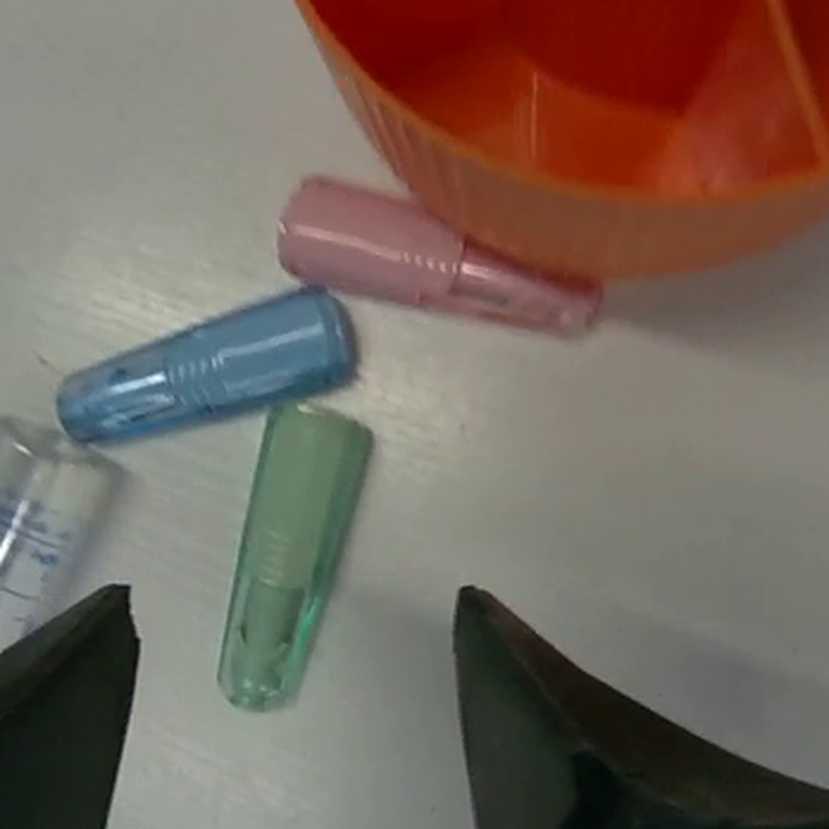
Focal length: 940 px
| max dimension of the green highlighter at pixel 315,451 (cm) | 8 |
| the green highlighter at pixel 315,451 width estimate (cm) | 3 |
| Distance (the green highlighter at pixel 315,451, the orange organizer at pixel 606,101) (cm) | 11 |
